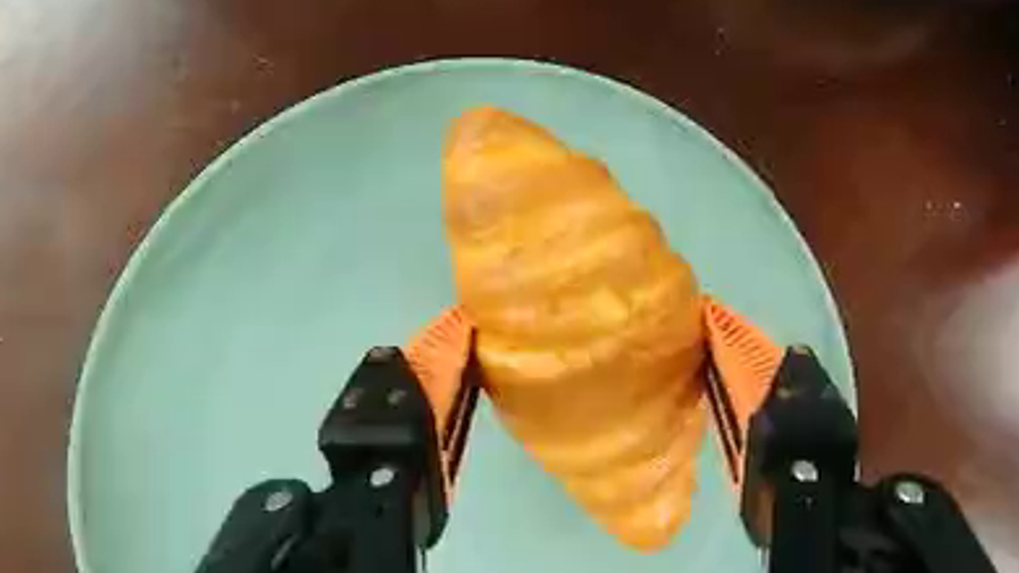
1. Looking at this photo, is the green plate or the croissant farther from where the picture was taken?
green plate
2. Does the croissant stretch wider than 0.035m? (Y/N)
Y
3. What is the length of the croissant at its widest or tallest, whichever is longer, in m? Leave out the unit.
0.136
